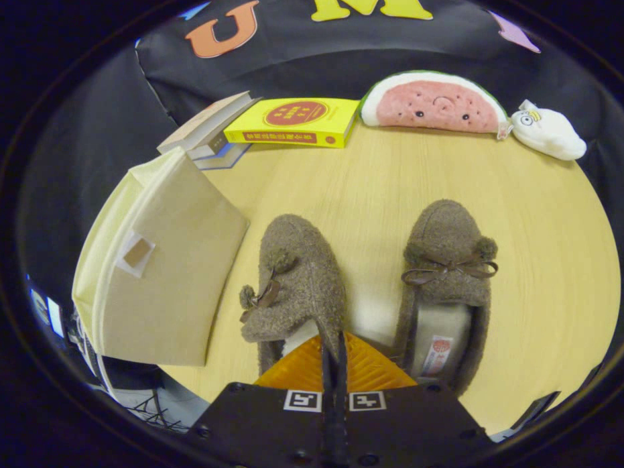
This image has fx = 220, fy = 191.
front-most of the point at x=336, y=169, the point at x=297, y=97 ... point at x=336, y=169
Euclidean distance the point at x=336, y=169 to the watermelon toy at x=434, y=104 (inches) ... 9.5
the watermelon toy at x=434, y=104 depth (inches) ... 10.9
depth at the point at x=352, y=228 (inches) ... 10.4
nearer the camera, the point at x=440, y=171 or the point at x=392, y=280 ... point at x=392, y=280
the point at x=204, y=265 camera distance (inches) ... 9.3
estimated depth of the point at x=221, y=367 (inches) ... 8.0
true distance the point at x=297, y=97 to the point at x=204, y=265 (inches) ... 28.0
